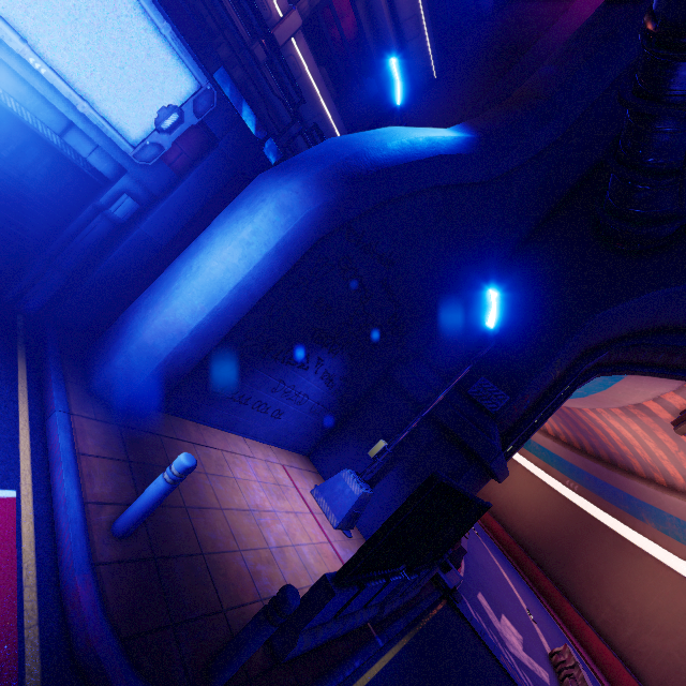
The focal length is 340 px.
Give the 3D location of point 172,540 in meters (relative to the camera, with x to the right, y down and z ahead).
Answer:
(-2.05, 2.38, 4.12)

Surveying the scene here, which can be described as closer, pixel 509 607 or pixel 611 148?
pixel 611 148

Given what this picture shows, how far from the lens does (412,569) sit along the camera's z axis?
237 inches

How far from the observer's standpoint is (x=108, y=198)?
5629 mm

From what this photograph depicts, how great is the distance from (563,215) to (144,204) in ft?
37.0

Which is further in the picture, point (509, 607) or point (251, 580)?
point (509, 607)

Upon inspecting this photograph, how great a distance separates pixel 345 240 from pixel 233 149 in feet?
8.05

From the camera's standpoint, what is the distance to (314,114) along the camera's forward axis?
38.0 feet

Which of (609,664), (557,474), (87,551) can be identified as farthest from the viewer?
(557,474)

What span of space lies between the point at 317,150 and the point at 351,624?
294 inches

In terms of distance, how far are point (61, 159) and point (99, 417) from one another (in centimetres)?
410

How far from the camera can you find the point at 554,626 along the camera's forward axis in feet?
69.0

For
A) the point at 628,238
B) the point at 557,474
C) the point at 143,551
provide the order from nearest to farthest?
the point at 143,551 < the point at 628,238 < the point at 557,474

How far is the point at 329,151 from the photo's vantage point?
18.7 feet

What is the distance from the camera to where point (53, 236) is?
5.81m

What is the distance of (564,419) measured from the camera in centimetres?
2972

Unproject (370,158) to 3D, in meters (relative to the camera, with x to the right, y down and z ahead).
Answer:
(0.44, -3.01, 5.58)

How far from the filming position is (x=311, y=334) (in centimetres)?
736

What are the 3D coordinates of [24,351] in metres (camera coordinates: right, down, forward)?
(-4.68, 0.12, 5.04)

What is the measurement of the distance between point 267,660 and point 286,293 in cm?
511

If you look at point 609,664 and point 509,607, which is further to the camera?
point 609,664

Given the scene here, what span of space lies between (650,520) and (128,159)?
1388 inches

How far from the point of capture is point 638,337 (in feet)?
34.6
